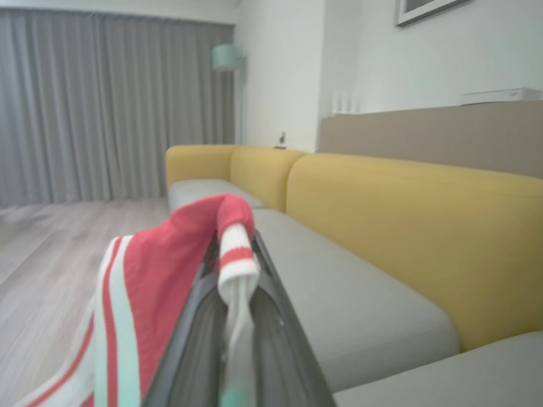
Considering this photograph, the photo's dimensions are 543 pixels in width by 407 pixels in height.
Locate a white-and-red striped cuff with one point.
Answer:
(236, 265)

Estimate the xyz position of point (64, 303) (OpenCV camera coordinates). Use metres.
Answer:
(-1.007, 0.487, 1.191)

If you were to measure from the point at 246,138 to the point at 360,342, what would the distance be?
9.508 ft

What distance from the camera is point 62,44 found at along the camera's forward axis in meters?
2.710

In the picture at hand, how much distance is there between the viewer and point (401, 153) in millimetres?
1328

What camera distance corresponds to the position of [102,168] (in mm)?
3123

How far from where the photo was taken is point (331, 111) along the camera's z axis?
6.313 ft

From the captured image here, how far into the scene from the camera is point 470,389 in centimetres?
47.3

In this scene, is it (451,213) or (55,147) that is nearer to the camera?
(451,213)

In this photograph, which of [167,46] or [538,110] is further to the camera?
[167,46]

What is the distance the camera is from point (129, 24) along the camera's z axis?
2944mm

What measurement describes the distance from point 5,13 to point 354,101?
354.1cm

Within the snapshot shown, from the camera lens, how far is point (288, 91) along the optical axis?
225.0 cm

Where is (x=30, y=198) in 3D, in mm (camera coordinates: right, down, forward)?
(-2817, -67, 2858)

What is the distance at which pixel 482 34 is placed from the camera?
4.087 feet

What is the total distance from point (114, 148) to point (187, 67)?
4.348 ft

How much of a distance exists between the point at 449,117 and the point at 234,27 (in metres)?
3.162

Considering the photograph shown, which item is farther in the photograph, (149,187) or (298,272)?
(149,187)
